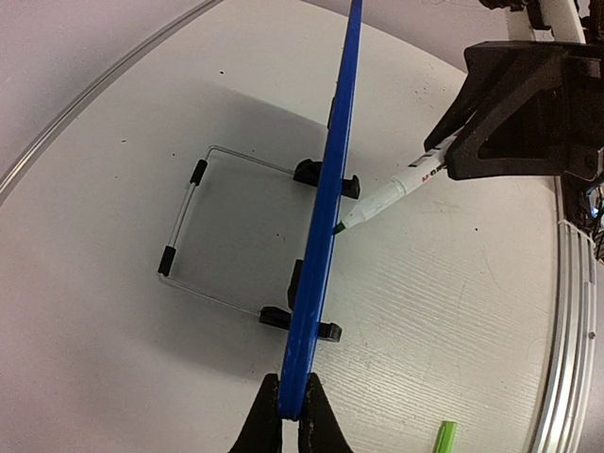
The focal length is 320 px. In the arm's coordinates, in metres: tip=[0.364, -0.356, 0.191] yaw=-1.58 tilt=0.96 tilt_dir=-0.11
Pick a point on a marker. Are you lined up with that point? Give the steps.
Marker: at (422, 169)
Where the gripper would land, going straight down: (294, 383)
Offset right in the image ≈ 0.053 m
Offset up in the image ≈ 0.081 m
Image right, in the arm's axes = (cos(yaw), sin(yaw)) = (cos(-1.58), sin(-1.58)) = (-0.009, -1.000)
Image up, in the arm's axes = (-sin(yaw), cos(yaw)) = (1.000, -0.009)
Move = offset right × image right + offset up × image up = 0.053 × (-0.009, -1.000) + 0.081 × (1.000, -0.009) = (0.081, -0.054) m
Goal = tip + move = (0.364, -0.356) + (0.081, -0.054) = (0.445, -0.410) m
Length of the move = √(0.081² + (-0.054)²) = 0.097 m
Lined up (within 0.02 m)? 0.097 ≥ 0.02, so no
